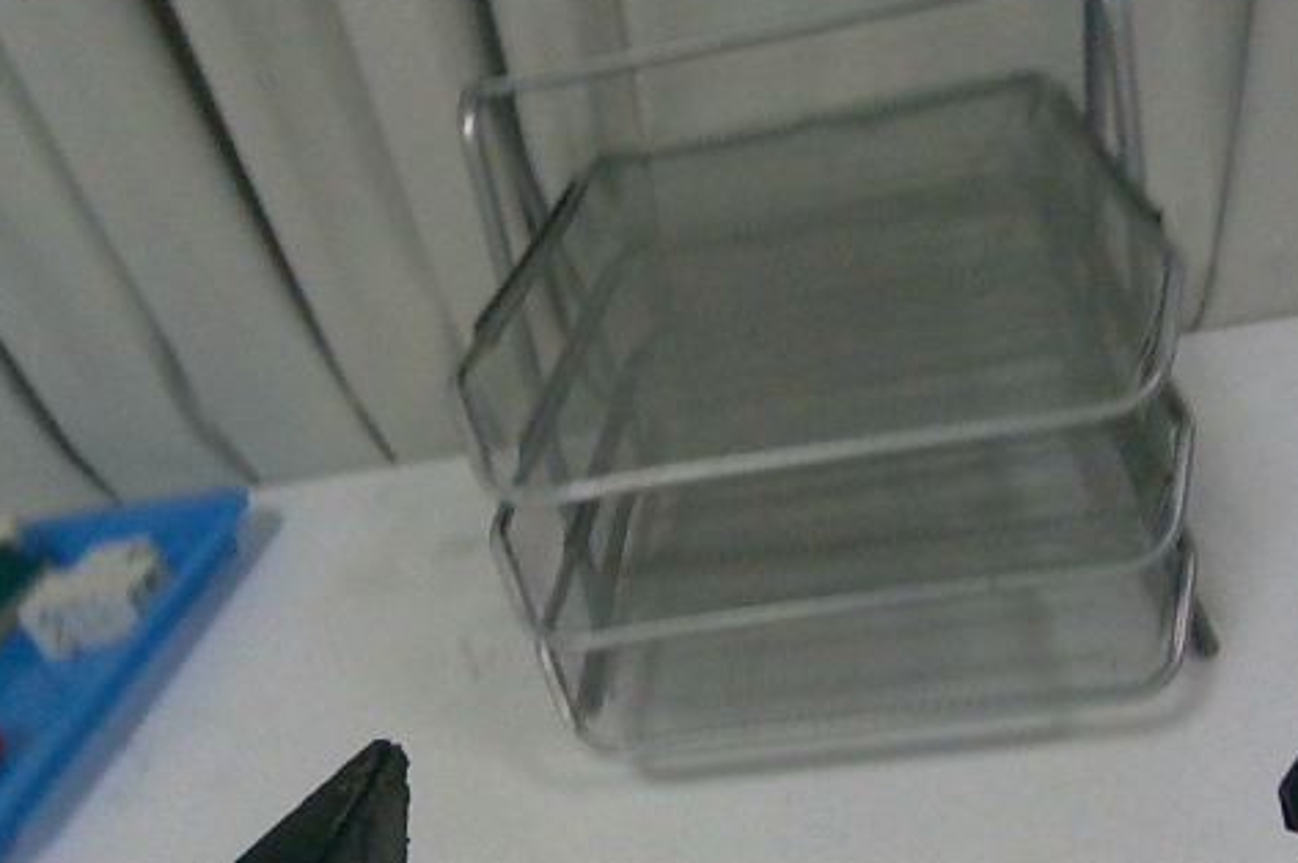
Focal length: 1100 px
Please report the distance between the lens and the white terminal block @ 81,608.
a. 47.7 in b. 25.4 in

b. 25.4 in

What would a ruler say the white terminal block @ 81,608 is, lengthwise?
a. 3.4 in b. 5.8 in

a. 3.4 in

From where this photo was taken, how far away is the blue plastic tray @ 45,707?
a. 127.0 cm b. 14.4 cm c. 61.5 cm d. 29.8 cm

c. 61.5 cm

